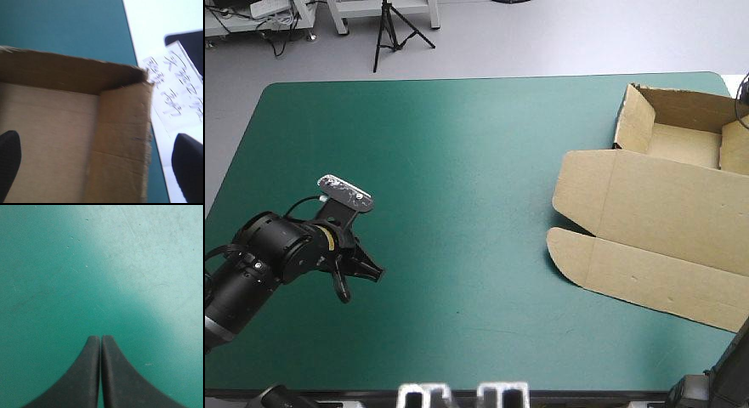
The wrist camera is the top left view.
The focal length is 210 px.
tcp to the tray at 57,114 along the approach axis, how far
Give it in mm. Approximately 183 mm.
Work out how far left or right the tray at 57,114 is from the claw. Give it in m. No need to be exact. About 0.06 m left.
